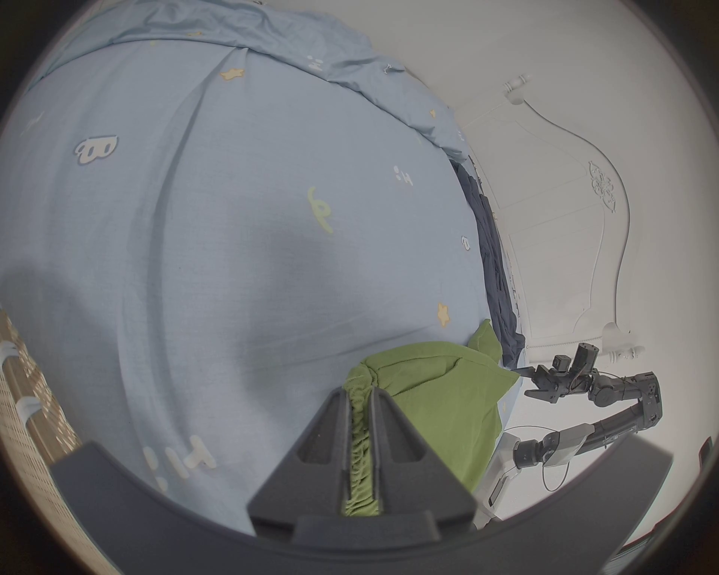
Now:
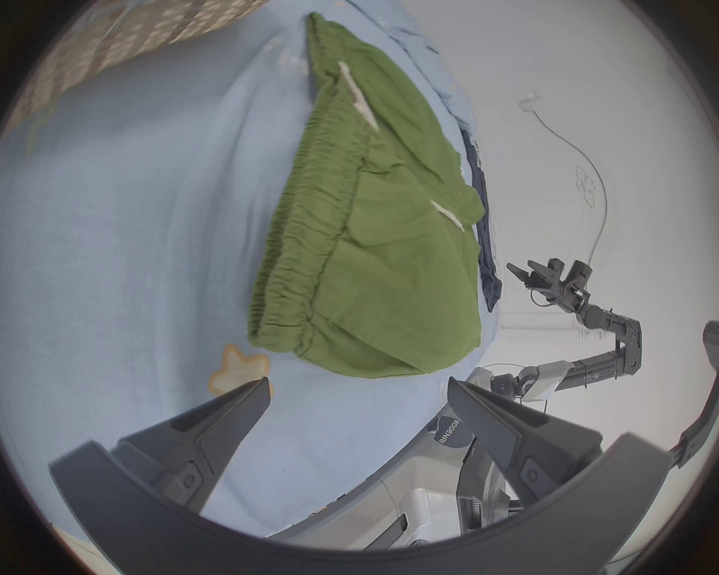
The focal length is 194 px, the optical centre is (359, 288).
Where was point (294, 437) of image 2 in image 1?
out of view
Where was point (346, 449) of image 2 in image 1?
out of view
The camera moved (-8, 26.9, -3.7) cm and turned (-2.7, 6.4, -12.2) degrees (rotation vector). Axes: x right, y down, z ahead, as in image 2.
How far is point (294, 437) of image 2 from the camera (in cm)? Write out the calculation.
In image 1: out of view, so can't triangulate
Depth: about 10.4 cm
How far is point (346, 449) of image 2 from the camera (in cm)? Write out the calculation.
In image 1: out of view, so can't triangulate
Depth: about 13.3 cm
